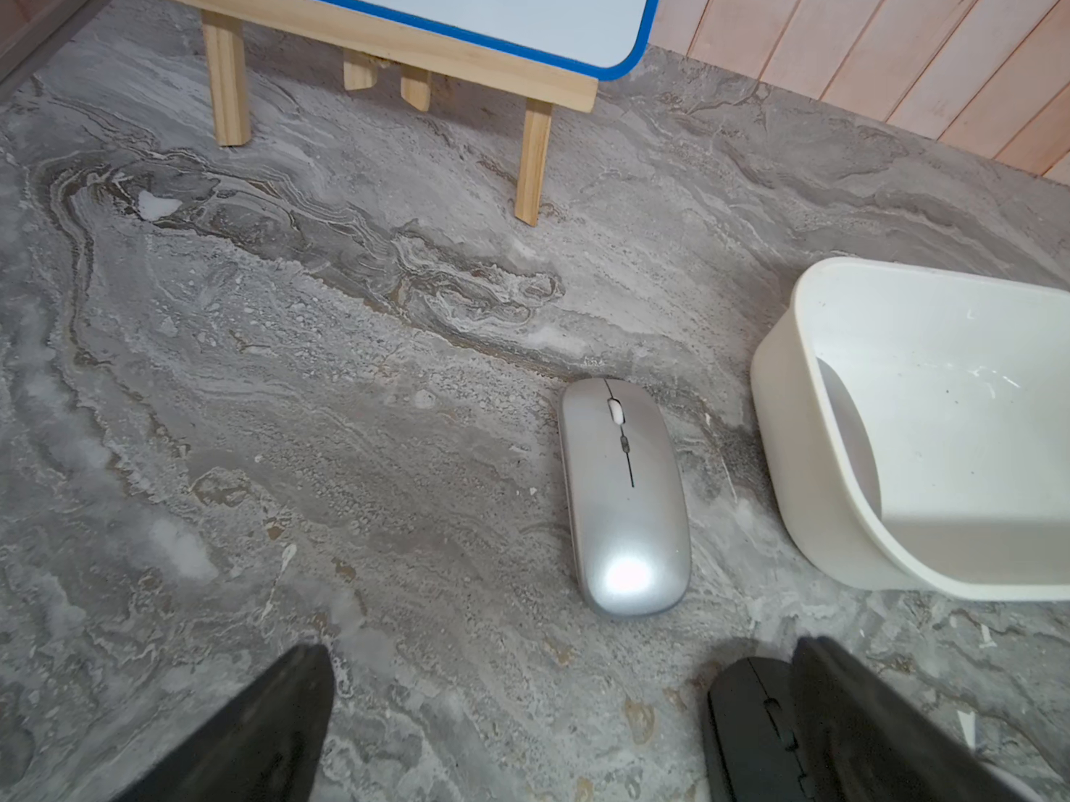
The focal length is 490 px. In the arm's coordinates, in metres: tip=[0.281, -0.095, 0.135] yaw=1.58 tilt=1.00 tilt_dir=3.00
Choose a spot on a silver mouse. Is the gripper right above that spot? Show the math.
Silver mouse: at (624, 492)
Going straight down, the gripper lands at: (496, 665)
Offset right in the image ≈ 0.052 m
Offset up in the image ≈ 0.064 m
Image right, in the arm's axes = (cos(yaw), sin(yaw)) = (cos(1.58), sin(1.58)) = (-0.009, 1.000)
Image up, in the arm's axes = (-sin(yaw), cos(yaw)) = (-1.000, -0.009)
Move = offset right * image right + offset up * image up = 0.052 * (-0.009, 1.000) + 0.064 * (-1.000, -0.009) = (-0.064, 0.051) m
Target = tip + move = (0.281, -0.095) + (-0.064, 0.051) = (0.217, -0.044) m
Distance to move = sqrt((-0.064)^2 + 0.051^2) = 0.082 m
Lined up (within 0.02 m)? 0.082 >= 0.02, so no
